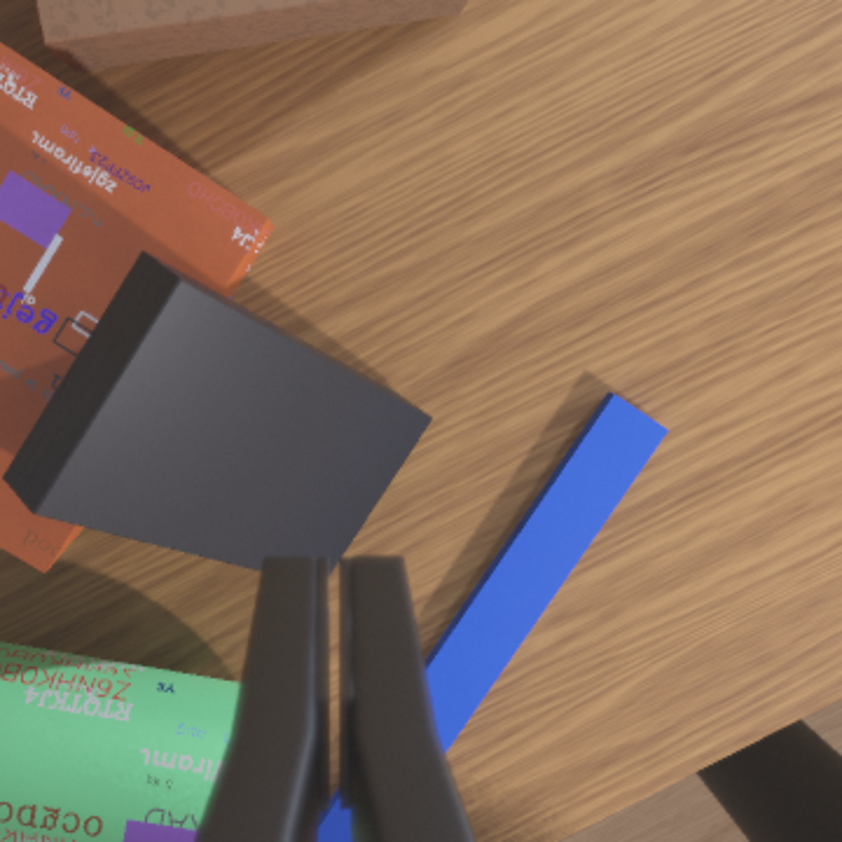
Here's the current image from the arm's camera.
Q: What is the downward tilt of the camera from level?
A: 80 deg
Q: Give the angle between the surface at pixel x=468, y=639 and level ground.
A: 0 deg
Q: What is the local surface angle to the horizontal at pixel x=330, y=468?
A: 46 deg
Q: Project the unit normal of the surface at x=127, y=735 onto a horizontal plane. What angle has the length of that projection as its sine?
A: 44 deg
